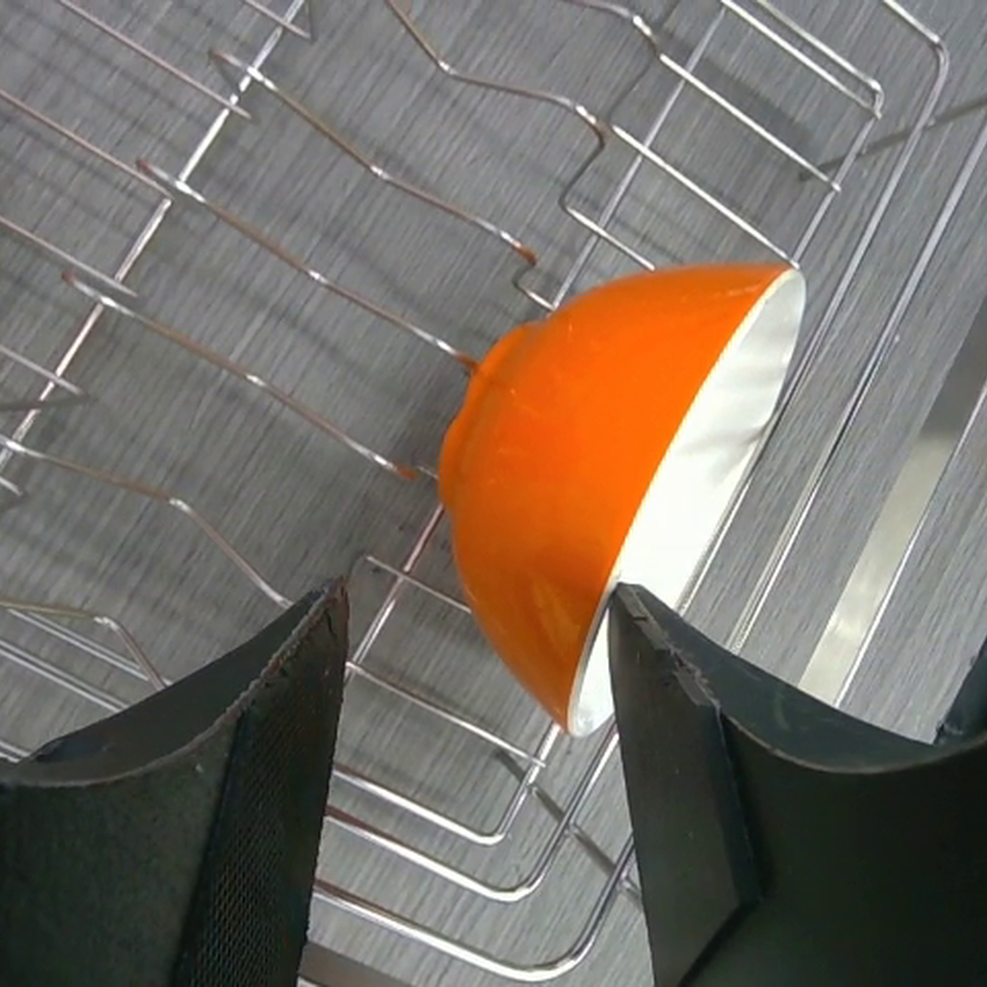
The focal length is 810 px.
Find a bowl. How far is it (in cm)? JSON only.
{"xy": [605, 436], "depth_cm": 14.5}
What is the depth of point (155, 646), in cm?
24.0
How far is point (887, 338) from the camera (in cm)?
29.7
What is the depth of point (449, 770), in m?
0.258
